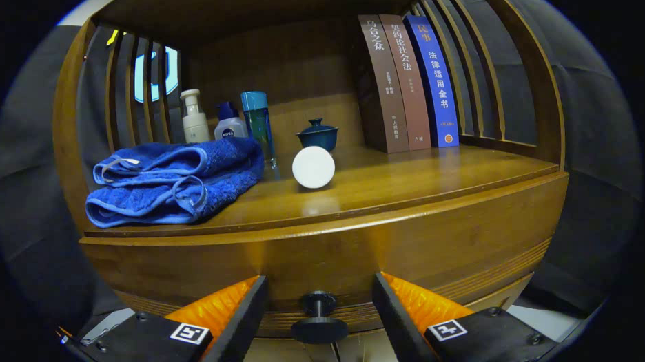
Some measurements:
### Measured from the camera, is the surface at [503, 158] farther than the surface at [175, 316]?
yes

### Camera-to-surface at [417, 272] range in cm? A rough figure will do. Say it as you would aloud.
thirteen centimetres

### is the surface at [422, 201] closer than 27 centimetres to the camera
yes

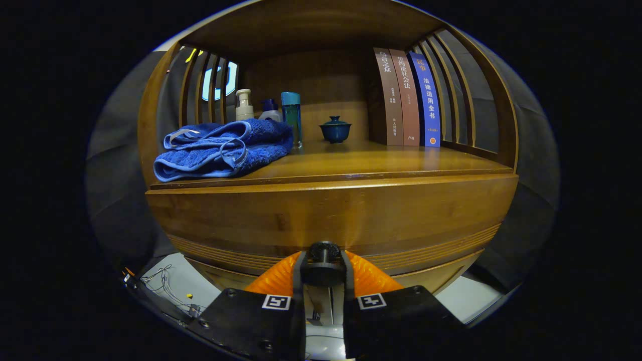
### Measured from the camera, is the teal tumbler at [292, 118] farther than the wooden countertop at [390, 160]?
yes

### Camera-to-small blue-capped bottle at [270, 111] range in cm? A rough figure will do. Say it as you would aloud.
thirty-two centimetres

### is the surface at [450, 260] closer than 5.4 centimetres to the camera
no

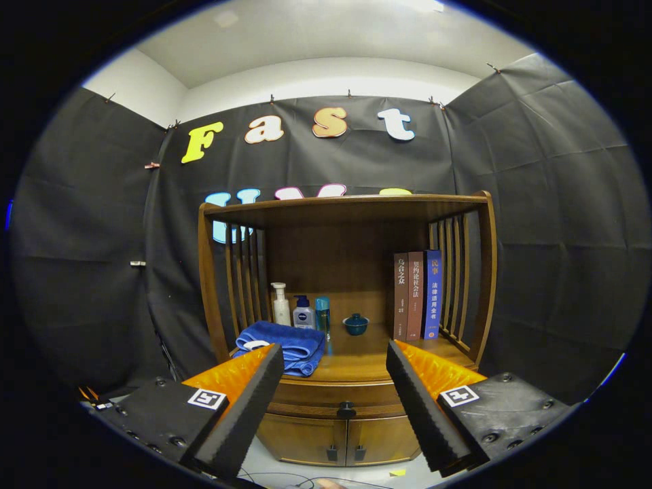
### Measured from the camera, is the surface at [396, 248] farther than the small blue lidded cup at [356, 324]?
yes

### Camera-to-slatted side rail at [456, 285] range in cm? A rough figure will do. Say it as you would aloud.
forty-five centimetres

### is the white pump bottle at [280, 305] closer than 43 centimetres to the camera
no

